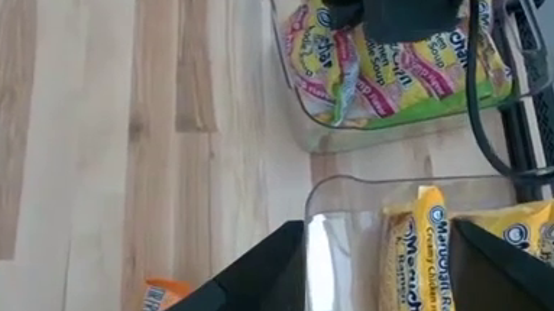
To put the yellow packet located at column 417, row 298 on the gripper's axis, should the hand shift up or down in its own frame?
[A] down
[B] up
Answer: A
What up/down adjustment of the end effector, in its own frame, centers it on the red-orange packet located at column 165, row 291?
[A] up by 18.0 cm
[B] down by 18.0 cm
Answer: B
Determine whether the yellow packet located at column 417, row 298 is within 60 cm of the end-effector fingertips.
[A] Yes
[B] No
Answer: A
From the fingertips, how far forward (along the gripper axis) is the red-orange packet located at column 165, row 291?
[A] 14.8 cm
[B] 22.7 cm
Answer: B
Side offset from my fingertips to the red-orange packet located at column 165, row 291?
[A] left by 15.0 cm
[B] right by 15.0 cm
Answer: A
